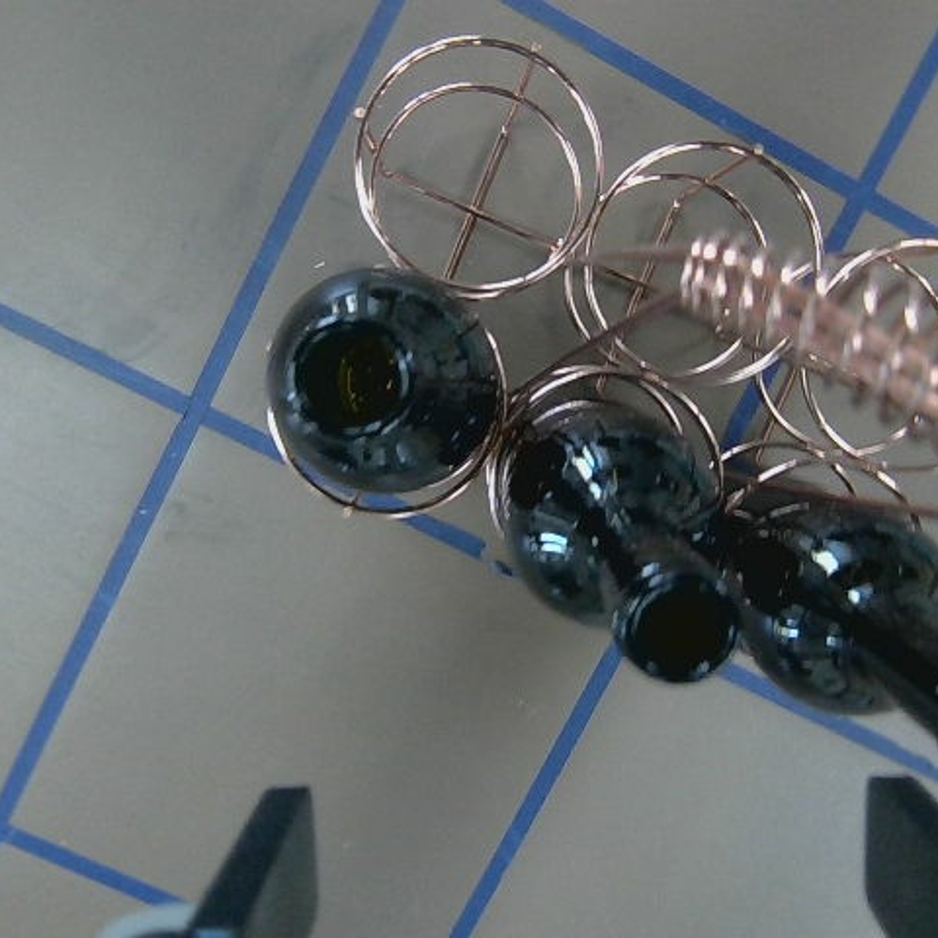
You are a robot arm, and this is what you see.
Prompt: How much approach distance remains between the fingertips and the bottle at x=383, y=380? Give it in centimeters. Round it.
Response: 11 cm.

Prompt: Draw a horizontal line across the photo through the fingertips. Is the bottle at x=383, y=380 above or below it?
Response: Above.

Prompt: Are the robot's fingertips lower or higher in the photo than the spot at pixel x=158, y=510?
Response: Lower.

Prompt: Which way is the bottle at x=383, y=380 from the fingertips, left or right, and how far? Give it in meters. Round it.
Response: Left 0.05 m.

